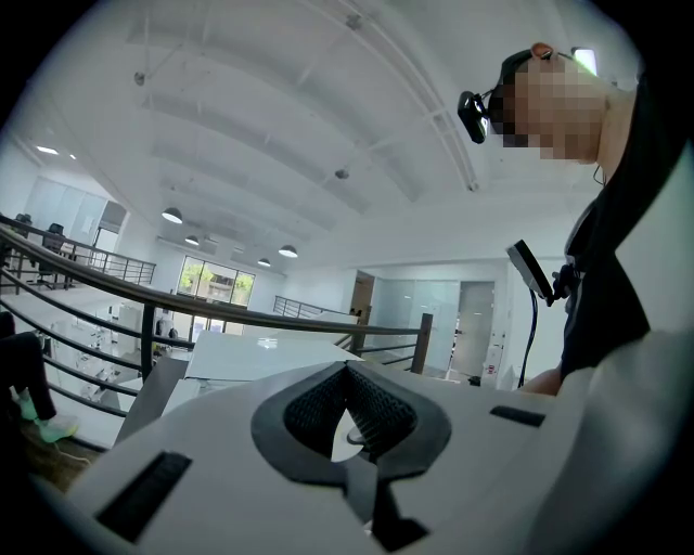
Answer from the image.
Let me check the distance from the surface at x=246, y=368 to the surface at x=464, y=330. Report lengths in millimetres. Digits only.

5052

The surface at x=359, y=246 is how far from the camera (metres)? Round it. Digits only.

4.32

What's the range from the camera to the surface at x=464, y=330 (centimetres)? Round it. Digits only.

383

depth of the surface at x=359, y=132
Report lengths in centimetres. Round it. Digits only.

213

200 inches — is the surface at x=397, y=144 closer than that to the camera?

yes

